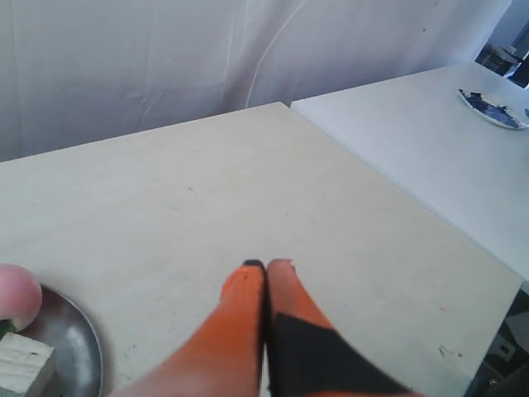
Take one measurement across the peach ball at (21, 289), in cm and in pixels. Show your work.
Actual size ≈ 6.6 cm
Endpoints: (21, 267), (21, 329)
Size in pixels = 329 − 267 = 62 px
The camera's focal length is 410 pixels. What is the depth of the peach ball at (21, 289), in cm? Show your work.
Depth = focal length × actual size / size in pixels = 410 × 6.6 / 62 = 43.6 cm
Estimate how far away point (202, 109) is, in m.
1.061
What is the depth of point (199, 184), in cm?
76.1
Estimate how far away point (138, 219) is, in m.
0.653
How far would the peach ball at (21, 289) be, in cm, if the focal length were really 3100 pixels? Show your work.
Depth = focal length × actual size / size in pixels = 3100 × 6.6 / 62 = 330.0 cm
